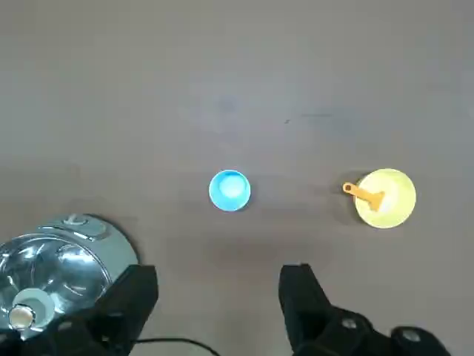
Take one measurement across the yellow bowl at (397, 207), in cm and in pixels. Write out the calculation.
Actual size ~ 11.6 cm
Edges: (372, 172), (398, 224)
Size in pixels = sqrt((398 - 372)**2 + (224 - 172)**2) = 58 px
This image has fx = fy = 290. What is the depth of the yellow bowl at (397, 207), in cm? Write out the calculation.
Distance = focal length * actual size / size in pixels = 290 * 11.6 / 58 = 58.0 cm
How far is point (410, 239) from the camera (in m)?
0.613
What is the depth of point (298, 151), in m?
0.597
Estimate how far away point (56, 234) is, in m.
0.497
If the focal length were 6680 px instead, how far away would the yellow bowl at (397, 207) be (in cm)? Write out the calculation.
Distance = focal length * actual size / size in pixels = 6680 * 11.6 / 58 = 1336.0 cm
